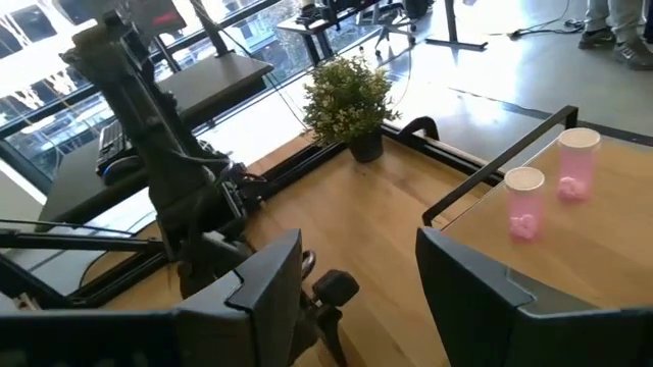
Query: Let me know the depth of pixel column 291, row 58.
Result: 362.5 centimeters
Query: Depth of pixel column 378, row 60 from the viewer?
Result: 346.3 centimeters
Query: Looking at this photo, what's the depth of pixel column 499, row 195?
Result: 32.0 centimeters
